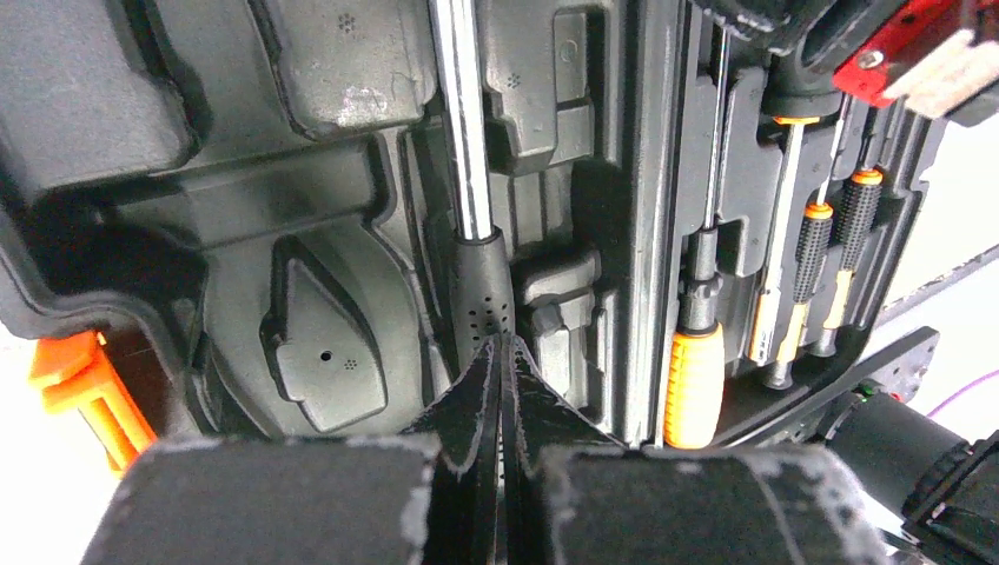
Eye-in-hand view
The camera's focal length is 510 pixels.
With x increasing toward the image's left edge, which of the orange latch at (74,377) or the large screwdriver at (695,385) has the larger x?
the orange latch

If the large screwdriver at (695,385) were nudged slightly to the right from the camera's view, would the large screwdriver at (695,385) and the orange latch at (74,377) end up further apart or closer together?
further apart

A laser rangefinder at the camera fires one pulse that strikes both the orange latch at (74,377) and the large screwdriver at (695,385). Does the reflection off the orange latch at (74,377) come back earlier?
yes

